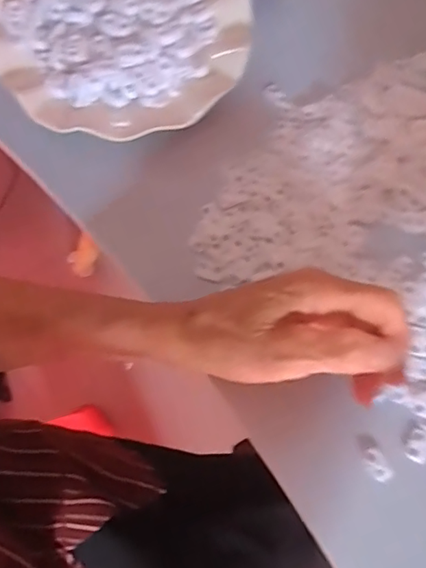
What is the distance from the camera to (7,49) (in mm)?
368

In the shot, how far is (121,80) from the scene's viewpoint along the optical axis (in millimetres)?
357

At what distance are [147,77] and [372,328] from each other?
0.718ft

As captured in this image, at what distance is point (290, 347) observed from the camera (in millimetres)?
265

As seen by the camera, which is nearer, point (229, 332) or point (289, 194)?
point (229, 332)

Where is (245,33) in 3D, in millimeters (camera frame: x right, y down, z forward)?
(24, -182, 387)

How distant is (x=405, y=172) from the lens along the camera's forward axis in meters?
0.373

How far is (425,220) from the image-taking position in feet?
1.198

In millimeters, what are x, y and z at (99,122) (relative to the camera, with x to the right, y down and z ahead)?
(-76, -109, 359)

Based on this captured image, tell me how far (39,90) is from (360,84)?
22.7cm

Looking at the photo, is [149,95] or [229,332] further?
[149,95]

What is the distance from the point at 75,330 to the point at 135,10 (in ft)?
0.730

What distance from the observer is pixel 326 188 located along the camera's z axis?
366mm

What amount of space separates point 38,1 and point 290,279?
27.2cm

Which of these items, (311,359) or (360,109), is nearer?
(311,359)

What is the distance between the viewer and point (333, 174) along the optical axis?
36.9 centimetres

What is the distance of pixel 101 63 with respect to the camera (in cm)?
35.4

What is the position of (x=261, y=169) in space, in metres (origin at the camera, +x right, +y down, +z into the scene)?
(0.033, -0.080, 0.371)

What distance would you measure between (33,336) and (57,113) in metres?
0.146

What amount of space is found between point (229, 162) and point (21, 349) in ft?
0.612

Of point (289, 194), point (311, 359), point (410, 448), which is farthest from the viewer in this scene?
point (289, 194)

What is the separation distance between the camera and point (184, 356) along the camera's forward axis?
0.943 feet

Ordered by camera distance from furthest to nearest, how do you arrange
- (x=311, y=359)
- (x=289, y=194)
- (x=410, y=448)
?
1. (x=289, y=194)
2. (x=410, y=448)
3. (x=311, y=359)
